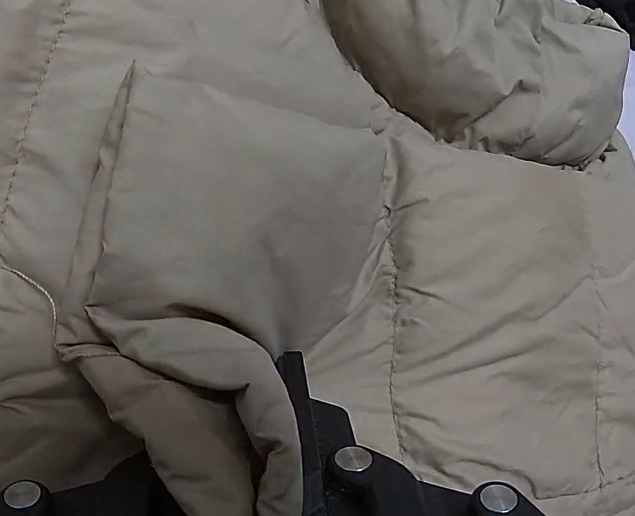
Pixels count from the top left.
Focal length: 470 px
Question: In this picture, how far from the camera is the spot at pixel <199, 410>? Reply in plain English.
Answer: About 8.7 centimetres.

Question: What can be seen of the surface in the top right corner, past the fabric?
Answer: A small pale patch

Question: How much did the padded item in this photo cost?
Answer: The photo doesn't show what it cost, so I can't tell.

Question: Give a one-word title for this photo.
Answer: Folds

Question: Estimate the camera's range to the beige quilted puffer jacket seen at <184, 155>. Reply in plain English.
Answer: Roughly 10.0 centimetres from the viewpoint.

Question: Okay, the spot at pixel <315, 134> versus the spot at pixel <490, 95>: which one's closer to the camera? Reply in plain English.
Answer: The nearer one is the spot at pixel <315, 134>.

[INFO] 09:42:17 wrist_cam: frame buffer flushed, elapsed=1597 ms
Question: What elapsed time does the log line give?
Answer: The log line gives an elapsed time of 1597 ms.

